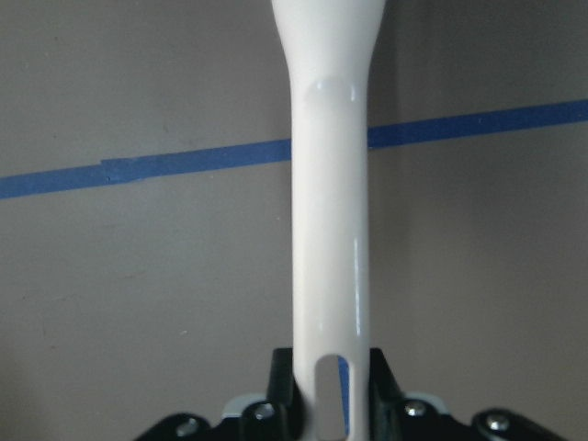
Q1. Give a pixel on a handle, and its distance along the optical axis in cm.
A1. (331, 201), 13.1 centimetres

